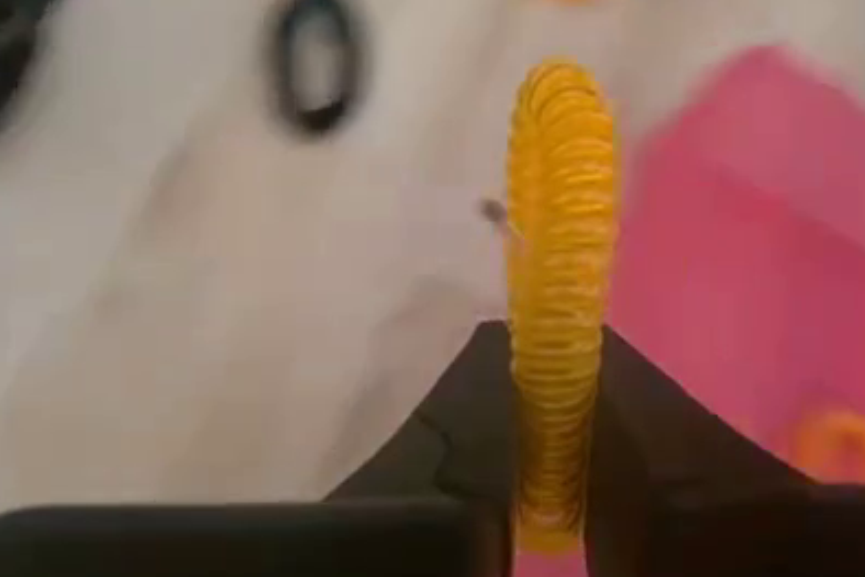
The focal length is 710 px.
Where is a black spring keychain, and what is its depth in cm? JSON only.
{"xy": [312, 117], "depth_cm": 26.2}
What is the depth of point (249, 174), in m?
0.252
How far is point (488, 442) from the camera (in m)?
0.068
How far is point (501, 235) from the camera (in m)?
0.281
